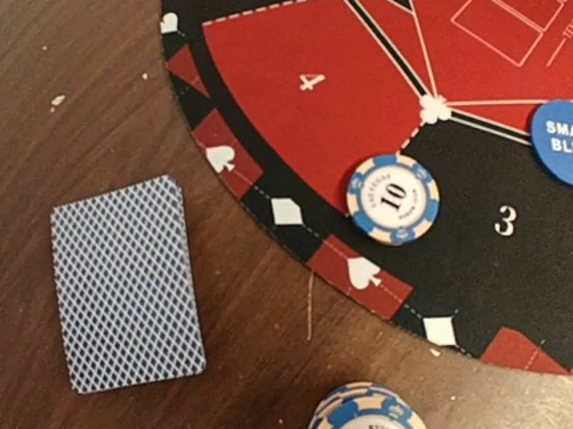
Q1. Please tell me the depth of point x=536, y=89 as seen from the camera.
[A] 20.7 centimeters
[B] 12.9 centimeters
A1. [A] 20.7 centimeters

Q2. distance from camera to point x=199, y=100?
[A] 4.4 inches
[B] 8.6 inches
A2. [B] 8.6 inches

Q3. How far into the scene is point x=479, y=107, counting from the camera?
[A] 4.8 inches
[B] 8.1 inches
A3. [B] 8.1 inches

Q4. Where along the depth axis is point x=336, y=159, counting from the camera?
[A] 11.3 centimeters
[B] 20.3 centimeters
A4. [B] 20.3 centimeters

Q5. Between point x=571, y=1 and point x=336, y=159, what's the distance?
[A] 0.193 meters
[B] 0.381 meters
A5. [A] 0.193 meters

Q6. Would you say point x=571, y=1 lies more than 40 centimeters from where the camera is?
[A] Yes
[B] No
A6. [B] No

